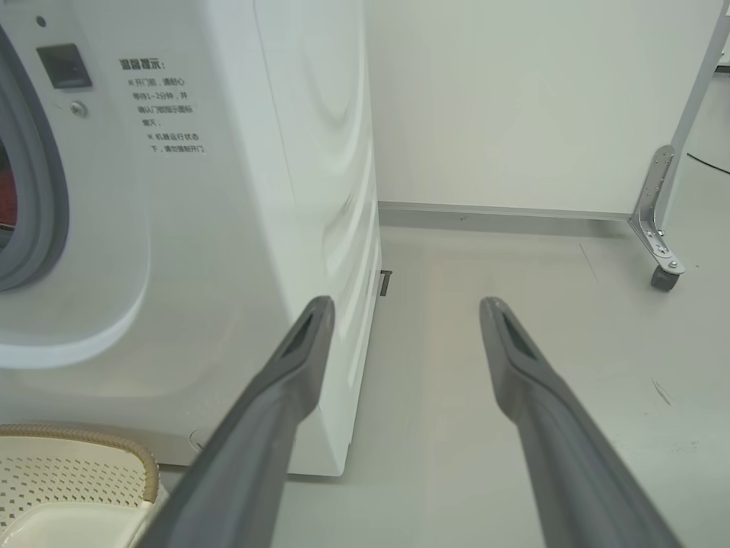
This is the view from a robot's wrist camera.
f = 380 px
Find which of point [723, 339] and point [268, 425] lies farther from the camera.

point [723, 339]

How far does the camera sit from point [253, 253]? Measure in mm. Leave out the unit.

229

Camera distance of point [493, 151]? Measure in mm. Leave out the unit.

711

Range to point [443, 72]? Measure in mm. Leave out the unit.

637

